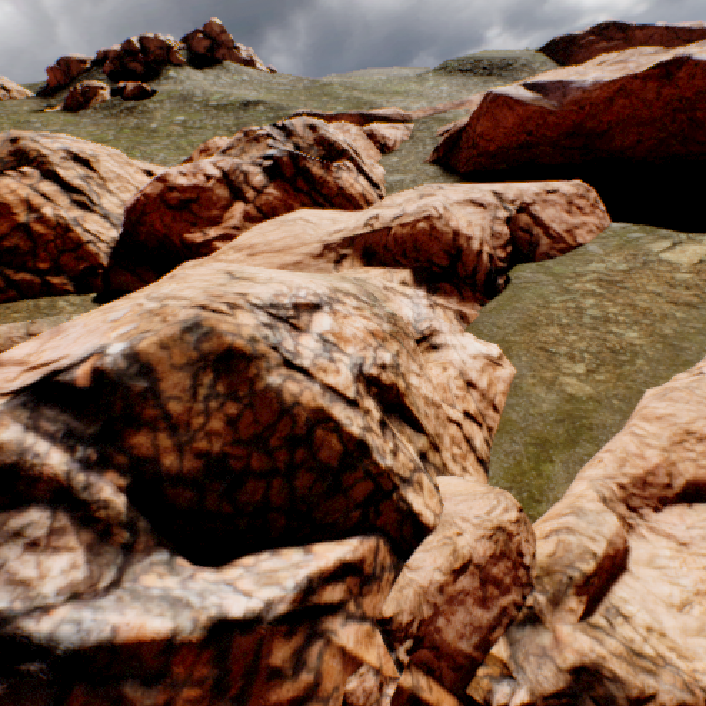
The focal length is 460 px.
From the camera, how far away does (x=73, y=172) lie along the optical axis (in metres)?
26.8

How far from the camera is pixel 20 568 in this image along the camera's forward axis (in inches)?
242

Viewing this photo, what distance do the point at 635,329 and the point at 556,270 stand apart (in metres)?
5.14

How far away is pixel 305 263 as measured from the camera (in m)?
19.4

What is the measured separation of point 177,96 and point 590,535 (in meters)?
70.3

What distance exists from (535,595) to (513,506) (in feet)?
4.80

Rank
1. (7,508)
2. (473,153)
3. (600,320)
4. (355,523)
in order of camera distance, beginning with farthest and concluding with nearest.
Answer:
(473,153)
(600,320)
(355,523)
(7,508)

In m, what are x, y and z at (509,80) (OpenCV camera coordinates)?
(21.44, -37.30, 57.95)

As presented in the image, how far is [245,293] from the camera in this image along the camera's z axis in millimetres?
9341

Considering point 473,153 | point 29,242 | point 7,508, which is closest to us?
point 7,508

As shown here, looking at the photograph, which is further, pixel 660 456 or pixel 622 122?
pixel 622 122

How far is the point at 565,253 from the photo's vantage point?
21537 millimetres

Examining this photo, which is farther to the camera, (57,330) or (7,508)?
(57,330)

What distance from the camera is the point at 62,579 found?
613cm

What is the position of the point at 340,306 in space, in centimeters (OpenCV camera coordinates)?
(-25, -113, 1081)

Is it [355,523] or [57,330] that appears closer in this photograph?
[355,523]

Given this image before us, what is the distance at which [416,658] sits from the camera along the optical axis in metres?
7.32

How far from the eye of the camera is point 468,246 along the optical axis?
18.3 m

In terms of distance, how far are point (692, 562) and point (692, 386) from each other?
4298mm

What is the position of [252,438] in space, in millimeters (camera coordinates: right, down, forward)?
(-1610, 1358, 7825)

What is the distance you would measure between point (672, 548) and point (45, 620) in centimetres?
1000

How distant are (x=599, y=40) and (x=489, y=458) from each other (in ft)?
245

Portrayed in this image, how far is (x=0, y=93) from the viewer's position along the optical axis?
6582cm
